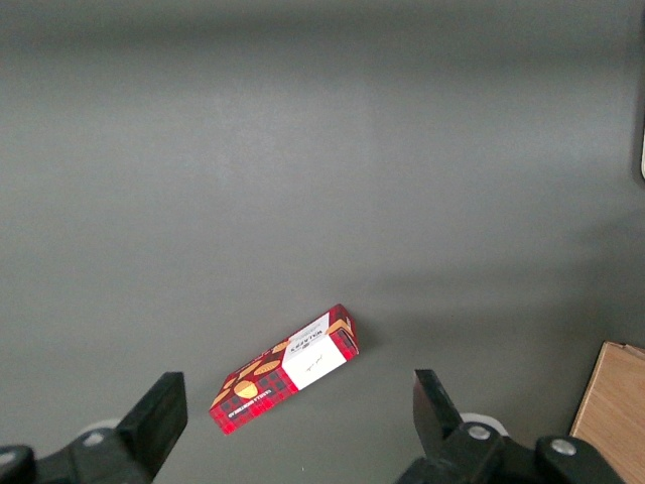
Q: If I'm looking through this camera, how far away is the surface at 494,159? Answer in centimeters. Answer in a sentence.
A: The distance from the camera to the surface at 494,159 is 52.4 cm.
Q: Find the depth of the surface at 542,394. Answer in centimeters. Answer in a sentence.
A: The distance between the lens and the surface at 542,394 is 57.8 cm.
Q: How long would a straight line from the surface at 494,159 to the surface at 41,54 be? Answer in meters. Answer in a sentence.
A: The real-world distance between the surface at 494,159 and the surface at 41,54 is approximately 0.617 m.
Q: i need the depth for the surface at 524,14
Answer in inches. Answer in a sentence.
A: In this image, the depth of the surface at 524,14 is roughly 19.4 in.
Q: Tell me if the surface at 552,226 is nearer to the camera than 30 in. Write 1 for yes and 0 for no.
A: 1
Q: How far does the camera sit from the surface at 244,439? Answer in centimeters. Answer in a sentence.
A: The depth of the surface at 244,439 is 60.1 cm.
